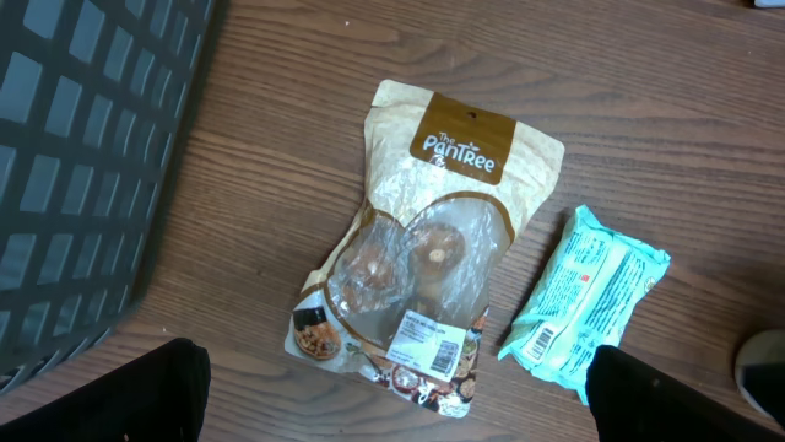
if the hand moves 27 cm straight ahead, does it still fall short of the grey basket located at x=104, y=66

no

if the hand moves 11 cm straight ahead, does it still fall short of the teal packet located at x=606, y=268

yes

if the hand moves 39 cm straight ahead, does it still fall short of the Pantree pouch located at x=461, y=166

no

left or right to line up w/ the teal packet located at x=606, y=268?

right

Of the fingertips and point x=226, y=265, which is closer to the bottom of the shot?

the fingertips

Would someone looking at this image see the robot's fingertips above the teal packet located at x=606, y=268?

no

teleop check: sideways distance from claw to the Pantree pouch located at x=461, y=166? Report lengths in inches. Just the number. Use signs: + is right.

1.9

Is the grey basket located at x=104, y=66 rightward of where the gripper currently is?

no

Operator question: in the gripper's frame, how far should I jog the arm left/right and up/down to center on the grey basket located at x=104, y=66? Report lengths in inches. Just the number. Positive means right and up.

(-5.6, 2.2)

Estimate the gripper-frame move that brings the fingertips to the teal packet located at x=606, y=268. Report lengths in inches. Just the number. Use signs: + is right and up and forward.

(6.0, -3.2, 6.7)

